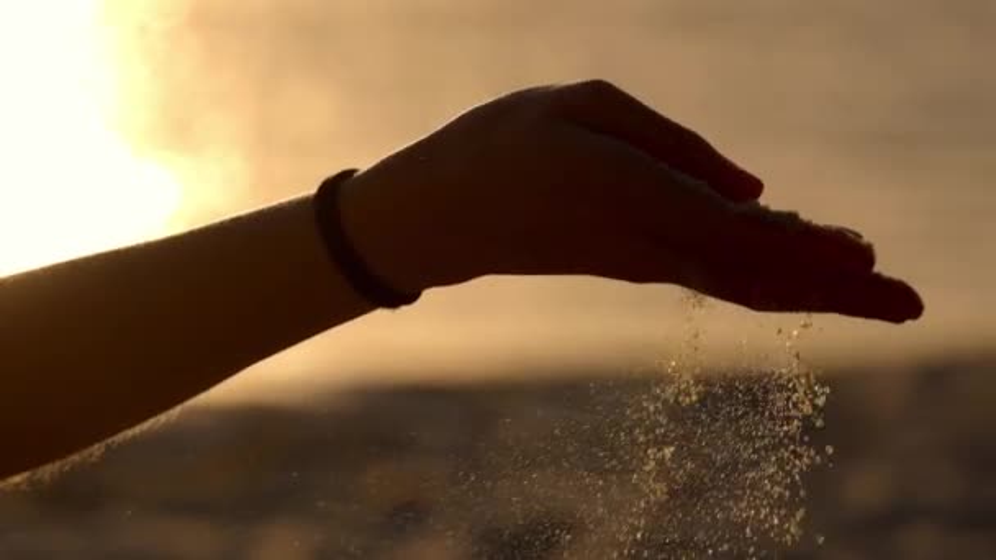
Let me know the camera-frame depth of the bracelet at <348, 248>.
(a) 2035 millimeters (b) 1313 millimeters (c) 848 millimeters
c
